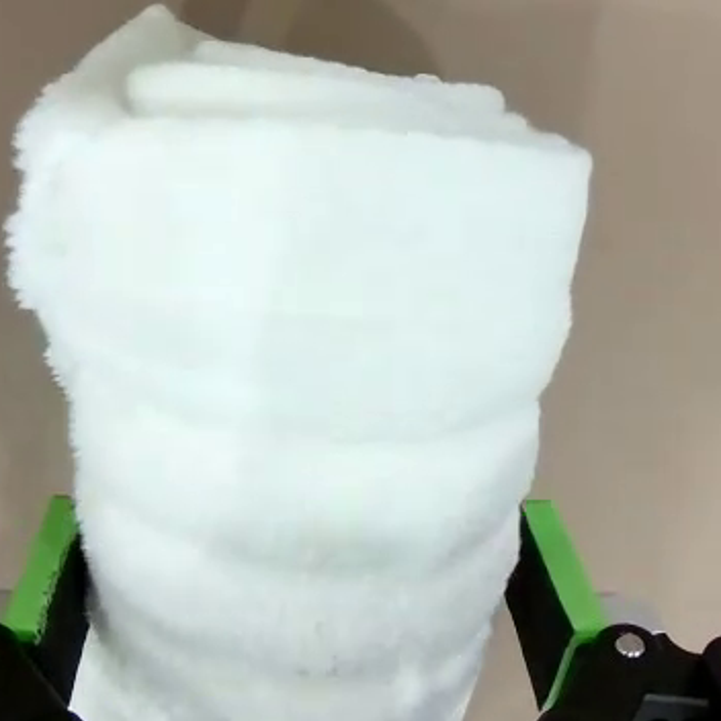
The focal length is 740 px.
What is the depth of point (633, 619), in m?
0.096
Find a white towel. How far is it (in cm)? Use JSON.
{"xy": [291, 267], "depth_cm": 7.8}
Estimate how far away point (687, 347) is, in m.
0.169
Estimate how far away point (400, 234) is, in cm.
7.8
